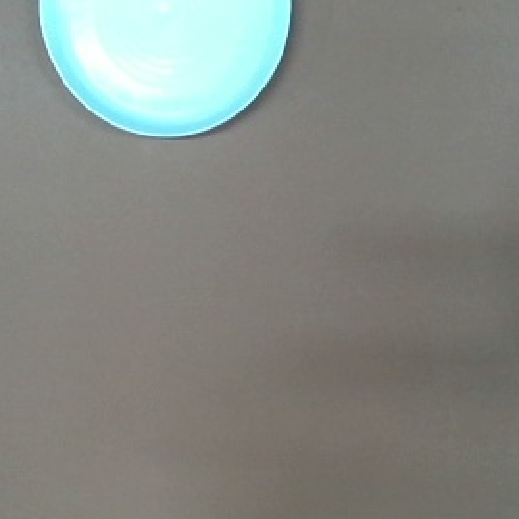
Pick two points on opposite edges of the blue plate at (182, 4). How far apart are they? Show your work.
Real size: about 18.4 cm
Opposite edges: (41, 4), (291, 4)
Size in the image = 291 - 41 = 250 px
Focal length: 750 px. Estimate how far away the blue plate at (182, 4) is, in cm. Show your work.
Distance = focal length * real size / size in the image = 750 * 18.4 / 250 = 55.2 cm
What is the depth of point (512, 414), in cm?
62.2
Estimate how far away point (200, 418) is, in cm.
63.0
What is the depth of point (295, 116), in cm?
57.5
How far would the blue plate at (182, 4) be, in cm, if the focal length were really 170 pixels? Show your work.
Distance = focal length * real size / size in the image = 170 * 18.4 / 250 = 12.5 cm
